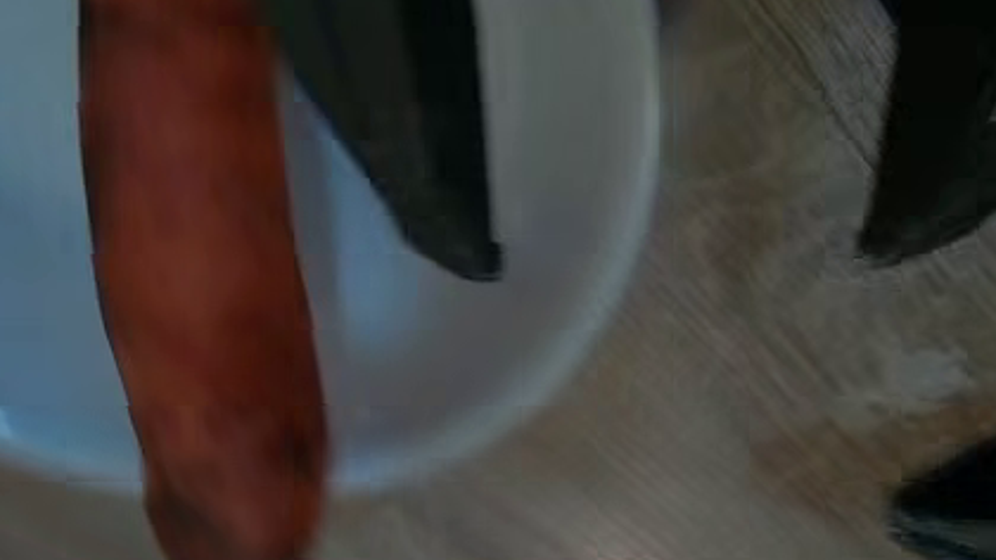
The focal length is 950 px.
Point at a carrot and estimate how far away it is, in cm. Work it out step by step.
Pixel: (195, 250)
Endpoints: (89, 200), (282, 172)
Span in pixels = √((282 − 89)² + (200 − 172)²) = 195 px
True span ≈ 2.6 cm
Distance from the camera = focal length × true span ÷ span in pixels = 950 × 2.6 ÷ 195 = 12.7 cm
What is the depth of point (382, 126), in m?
0.08
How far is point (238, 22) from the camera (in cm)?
12.5
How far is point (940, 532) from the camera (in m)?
0.14
